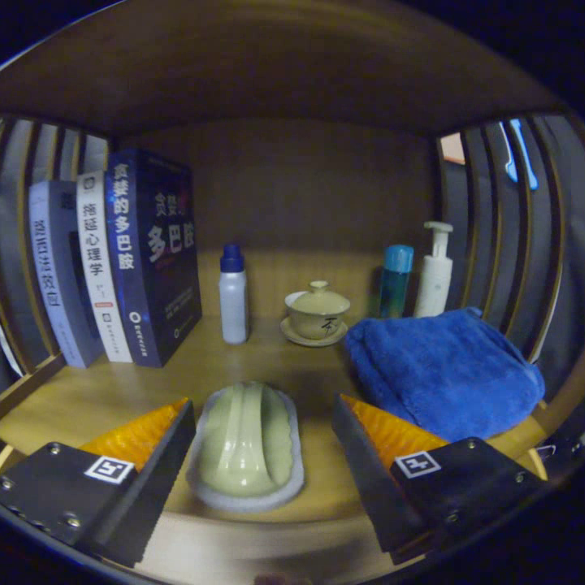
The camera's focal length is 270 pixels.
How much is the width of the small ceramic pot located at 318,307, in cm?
7.5 centimetres
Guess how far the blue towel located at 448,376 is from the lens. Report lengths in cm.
16.6 centimetres
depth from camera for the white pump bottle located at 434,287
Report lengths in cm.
30.8 centimetres
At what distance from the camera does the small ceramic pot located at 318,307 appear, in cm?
30.1 centimetres
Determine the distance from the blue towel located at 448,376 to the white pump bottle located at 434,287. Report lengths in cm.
18.8 centimetres
